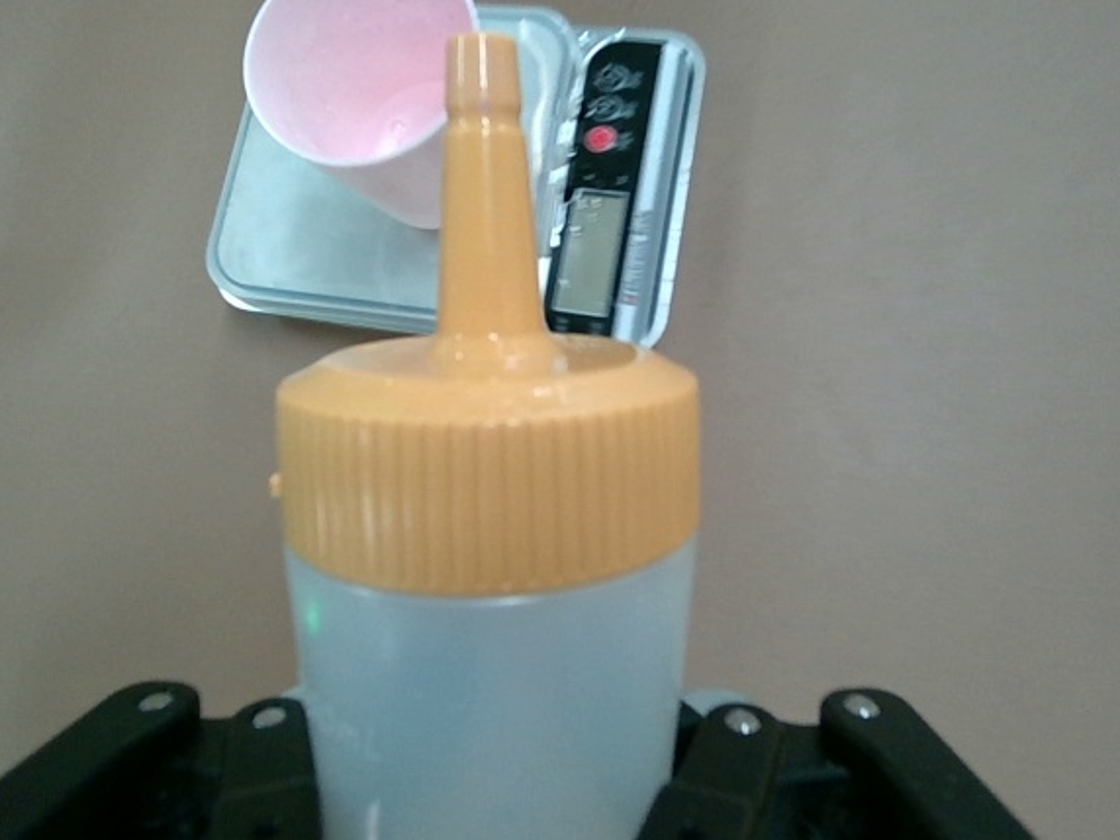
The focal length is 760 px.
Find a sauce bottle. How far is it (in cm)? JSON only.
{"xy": [488, 564], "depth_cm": 7.3}
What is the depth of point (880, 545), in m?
0.296
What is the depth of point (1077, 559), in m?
0.284
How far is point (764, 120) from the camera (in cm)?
33.5
